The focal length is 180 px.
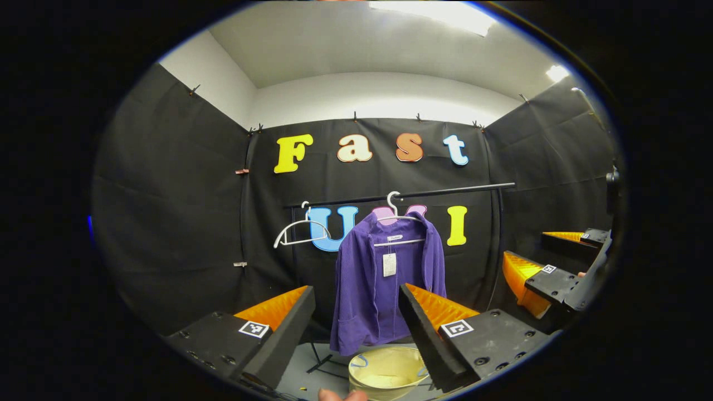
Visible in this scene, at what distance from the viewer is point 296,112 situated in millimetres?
1629

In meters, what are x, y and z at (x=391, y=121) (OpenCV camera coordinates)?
(0.285, -0.729, 1.250)

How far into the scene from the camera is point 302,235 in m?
1.128

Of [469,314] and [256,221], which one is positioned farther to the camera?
[256,221]

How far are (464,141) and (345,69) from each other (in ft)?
5.911

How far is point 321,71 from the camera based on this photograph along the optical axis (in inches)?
66.38

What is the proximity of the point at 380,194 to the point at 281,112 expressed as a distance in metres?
1.561

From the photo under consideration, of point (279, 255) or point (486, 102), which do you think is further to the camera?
point (486, 102)

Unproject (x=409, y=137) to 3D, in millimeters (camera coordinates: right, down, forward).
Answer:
(401, -556, 1212)

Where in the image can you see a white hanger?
(395,214)

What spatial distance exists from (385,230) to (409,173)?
70.3 centimetres

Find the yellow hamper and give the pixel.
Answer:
(387, 370)

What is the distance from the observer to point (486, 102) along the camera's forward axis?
1438mm

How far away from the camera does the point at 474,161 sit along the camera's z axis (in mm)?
1137

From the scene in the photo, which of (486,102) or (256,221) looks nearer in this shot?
(256,221)

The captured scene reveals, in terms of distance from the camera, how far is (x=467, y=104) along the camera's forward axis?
1.450m

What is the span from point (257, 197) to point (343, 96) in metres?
1.506

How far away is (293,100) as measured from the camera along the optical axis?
166.7cm

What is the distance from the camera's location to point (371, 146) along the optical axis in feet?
4.005

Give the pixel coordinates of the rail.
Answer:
(445, 191)
